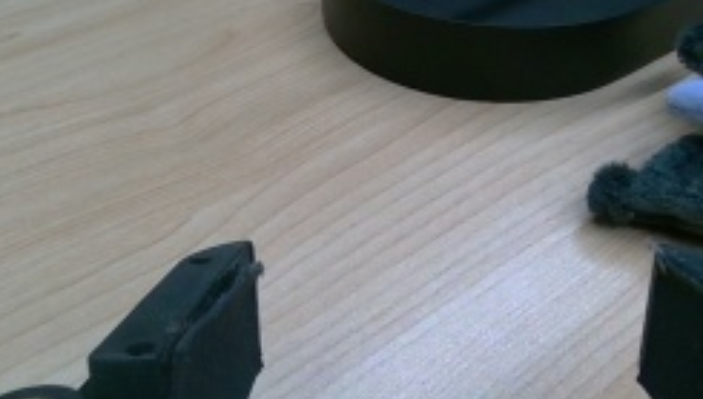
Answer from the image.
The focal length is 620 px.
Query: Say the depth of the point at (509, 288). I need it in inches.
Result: ~6.7 in
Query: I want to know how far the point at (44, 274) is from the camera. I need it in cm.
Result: ~18.3 cm
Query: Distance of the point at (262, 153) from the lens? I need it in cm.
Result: ~21.7 cm
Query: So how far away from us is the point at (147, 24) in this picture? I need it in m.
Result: ~0.285 m
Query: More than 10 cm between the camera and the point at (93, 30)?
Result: Yes
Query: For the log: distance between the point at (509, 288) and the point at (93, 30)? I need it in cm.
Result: ~21.7 cm
